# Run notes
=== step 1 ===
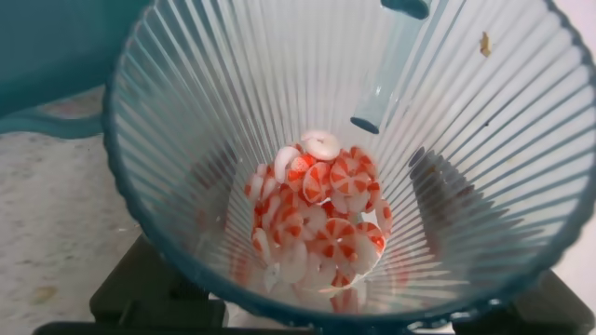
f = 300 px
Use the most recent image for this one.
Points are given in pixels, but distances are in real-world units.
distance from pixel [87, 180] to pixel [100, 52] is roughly 0.087 metres
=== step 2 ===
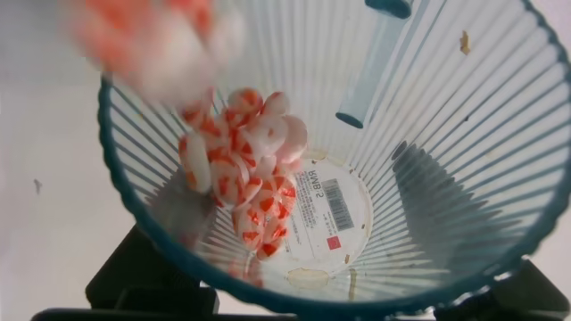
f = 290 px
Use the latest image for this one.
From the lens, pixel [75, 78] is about 0.239 metres away.
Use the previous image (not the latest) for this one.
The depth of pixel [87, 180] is 0.208 metres.
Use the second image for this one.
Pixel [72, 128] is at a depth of 0.259 metres.
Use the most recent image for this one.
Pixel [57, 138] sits 0.263 metres from the camera.
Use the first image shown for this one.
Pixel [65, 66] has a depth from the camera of 0.186 metres.
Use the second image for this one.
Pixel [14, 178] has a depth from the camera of 0.282 metres.
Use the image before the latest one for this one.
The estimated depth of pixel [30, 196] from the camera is 0.183 metres.
